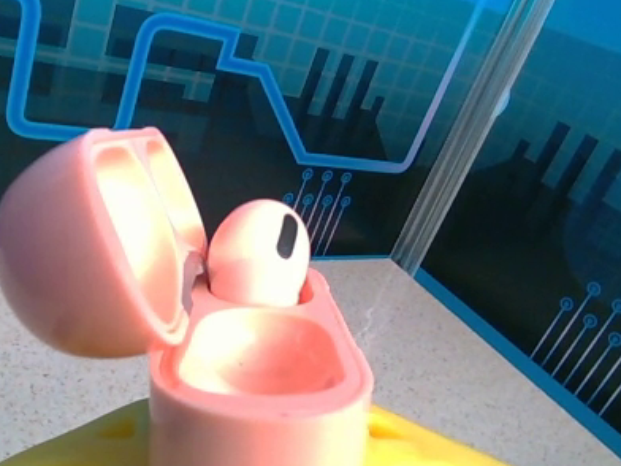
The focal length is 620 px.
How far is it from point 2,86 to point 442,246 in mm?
714

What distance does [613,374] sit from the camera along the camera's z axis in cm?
83.4

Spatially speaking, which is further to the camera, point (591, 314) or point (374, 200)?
point (374, 200)

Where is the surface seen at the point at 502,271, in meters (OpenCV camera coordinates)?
(0.282, 0.056, 0.952)

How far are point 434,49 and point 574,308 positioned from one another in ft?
1.31

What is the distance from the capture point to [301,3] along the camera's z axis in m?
0.71

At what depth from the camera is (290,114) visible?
78.6cm

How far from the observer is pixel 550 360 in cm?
89.8

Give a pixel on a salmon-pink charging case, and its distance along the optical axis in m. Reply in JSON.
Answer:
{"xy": [251, 465], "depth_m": 0.050}

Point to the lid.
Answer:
(76, 243)

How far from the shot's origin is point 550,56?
893 mm

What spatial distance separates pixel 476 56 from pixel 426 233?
28.6 centimetres

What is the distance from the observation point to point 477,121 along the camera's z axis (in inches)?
37.78

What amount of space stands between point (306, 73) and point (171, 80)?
182mm

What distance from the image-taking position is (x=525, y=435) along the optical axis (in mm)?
732

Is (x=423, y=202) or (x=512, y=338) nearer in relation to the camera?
(x=512, y=338)

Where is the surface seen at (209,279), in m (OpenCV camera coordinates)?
(-0.014, 0.006, 0.082)

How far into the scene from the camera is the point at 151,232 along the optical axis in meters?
0.07

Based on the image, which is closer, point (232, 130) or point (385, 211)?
point (232, 130)
